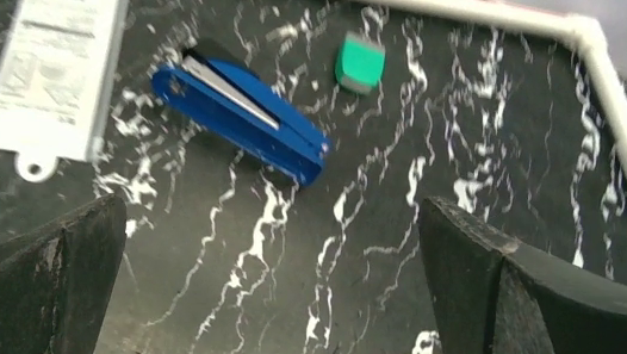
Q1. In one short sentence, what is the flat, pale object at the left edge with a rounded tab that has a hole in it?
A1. It is a flat white or pale grey plate-like item with a holed tab.

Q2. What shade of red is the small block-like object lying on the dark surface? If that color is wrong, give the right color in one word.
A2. Green

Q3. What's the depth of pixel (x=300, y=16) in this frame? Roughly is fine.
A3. 0.51 m

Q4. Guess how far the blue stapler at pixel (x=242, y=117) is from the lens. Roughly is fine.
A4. 0.40 m

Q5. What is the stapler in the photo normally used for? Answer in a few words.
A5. Fastening sheets of paper together

